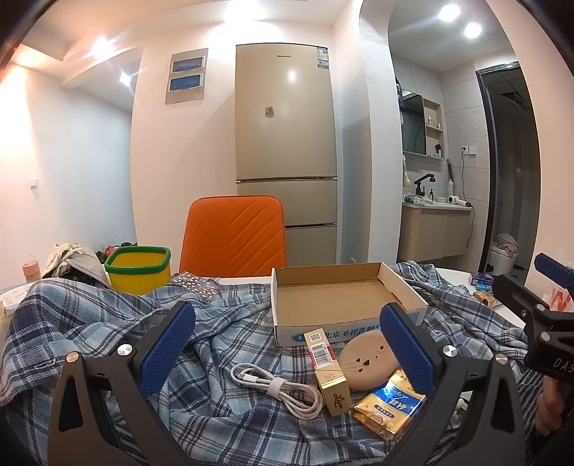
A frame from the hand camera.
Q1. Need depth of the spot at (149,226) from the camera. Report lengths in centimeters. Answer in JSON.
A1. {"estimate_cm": 151}

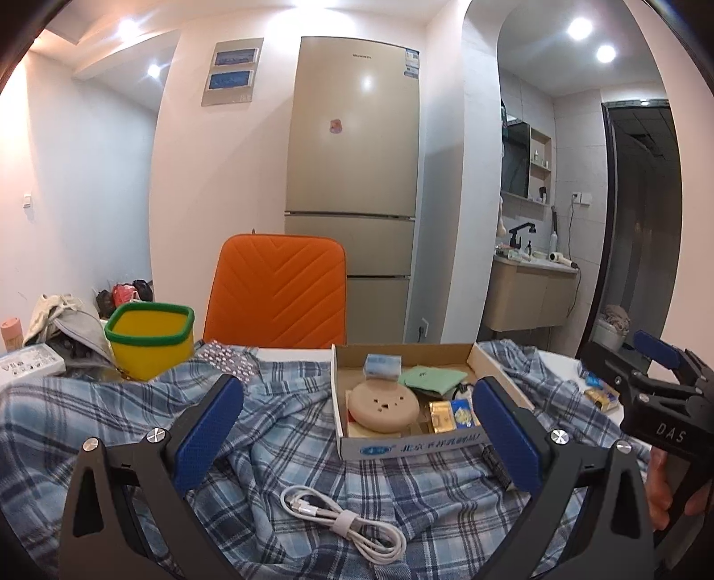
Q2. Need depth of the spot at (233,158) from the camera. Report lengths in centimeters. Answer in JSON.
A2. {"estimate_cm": 128}

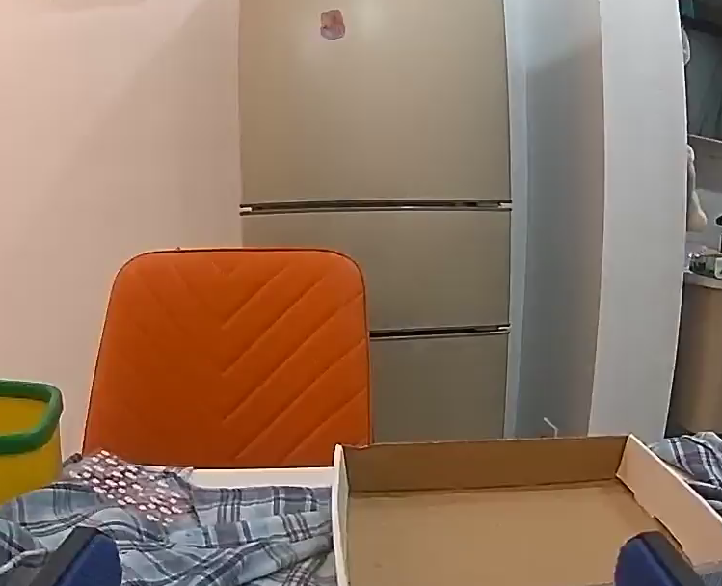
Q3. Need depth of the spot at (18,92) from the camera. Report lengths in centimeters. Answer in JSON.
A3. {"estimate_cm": 144}

